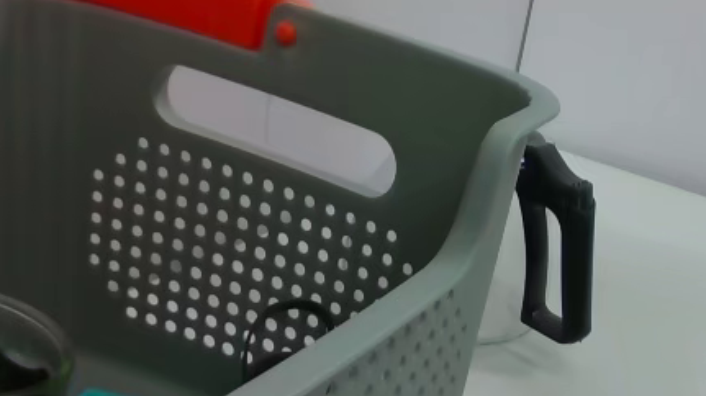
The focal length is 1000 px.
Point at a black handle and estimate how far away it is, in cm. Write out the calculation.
Location: (547, 185)
Edge pixels: (554, 145), (561, 342)
Apparent size = sqrt((561 - 554)^2 + (342 - 145)^2) = 197 px
Real size ≈ 11.0 cm
Depth = focal length * real size / apparent size = 1000 * 11.0 / 197 = 55.8 cm
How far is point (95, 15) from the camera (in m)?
0.411
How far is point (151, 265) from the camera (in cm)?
44.6
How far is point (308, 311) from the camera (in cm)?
42.3
